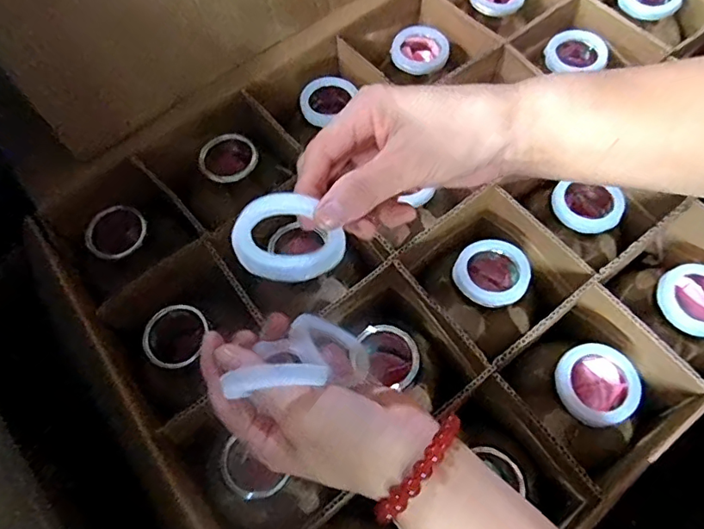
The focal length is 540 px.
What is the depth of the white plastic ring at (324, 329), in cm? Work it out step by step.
Endpoints: (293, 320), (368, 374)
Physical size ≈ 5.7 cm
Size in the image = √((368 − 293)² + (374 − 320)²) = 92 px
Distance = focal length × physical size ÷ size in the image = 540 × 5.7 ÷ 92 = 33.5 cm
